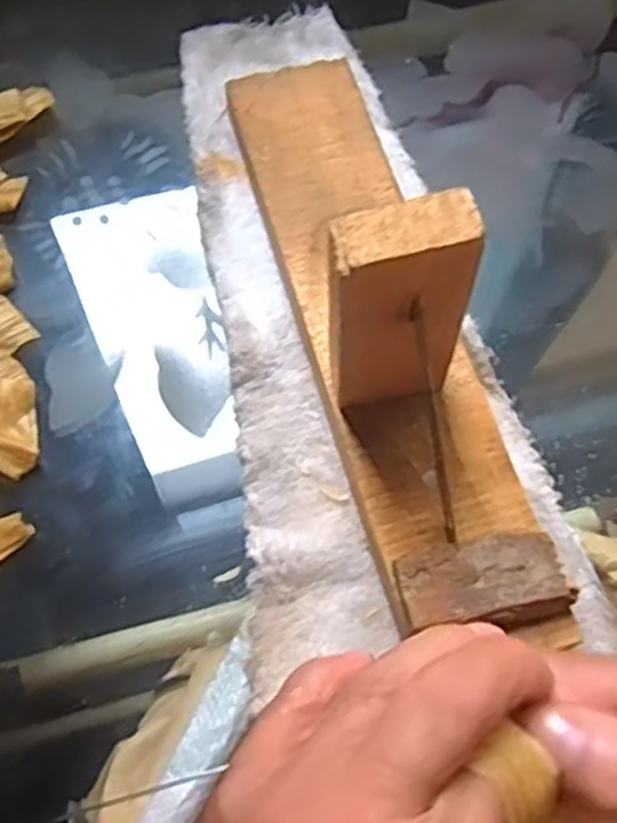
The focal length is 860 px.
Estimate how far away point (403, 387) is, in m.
0.279
